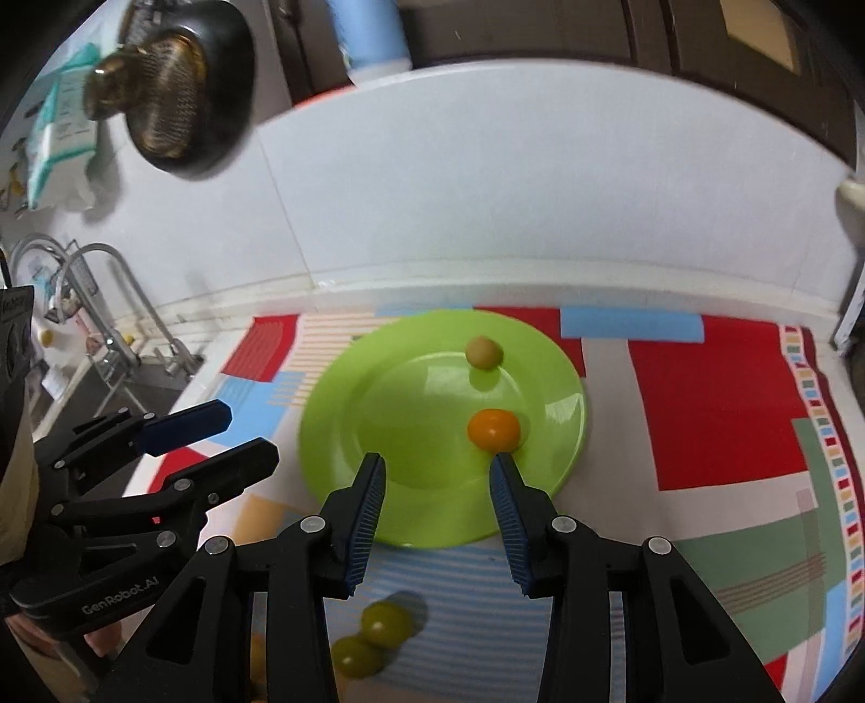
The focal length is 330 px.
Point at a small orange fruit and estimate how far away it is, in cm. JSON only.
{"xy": [493, 429], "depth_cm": 20.7}
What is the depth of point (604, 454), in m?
0.21
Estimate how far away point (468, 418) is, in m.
0.25
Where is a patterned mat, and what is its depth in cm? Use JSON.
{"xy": [719, 410], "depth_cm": 20.3}
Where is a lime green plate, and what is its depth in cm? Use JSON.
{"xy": [378, 410], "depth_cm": 26.8}
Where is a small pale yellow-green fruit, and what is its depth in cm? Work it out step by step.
Pixel: (483, 352)
Edge pixels: (466, 345), (501, 363)
Apparent span = √((501 - 466)² + (363 - 345)²) = 39 px
Physical span ≈ 3.3 cm
Distance = focal length × physical span / apparent span = 330 × 3.3 / 39 = 27.9 cm
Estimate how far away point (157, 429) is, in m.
0.12
